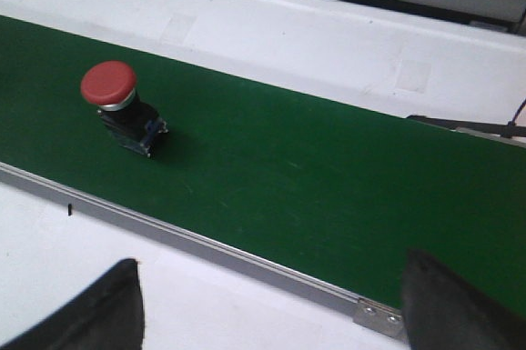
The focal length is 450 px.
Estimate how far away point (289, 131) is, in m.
0.360
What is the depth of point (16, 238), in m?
0.416
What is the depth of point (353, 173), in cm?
33.6
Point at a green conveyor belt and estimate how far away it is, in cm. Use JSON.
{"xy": [324, 187], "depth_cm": 33.3}
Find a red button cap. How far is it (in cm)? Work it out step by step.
Position in the image: (108, 83)
Endpoints: (81, 83), (136, 83)
Size in pixels = 136 - 81 = 55 px
True size ≈ 3.5 cm
Depth = focal length · true size / size in pixels = 450 · 3.5 / 55 = 28.6 cm
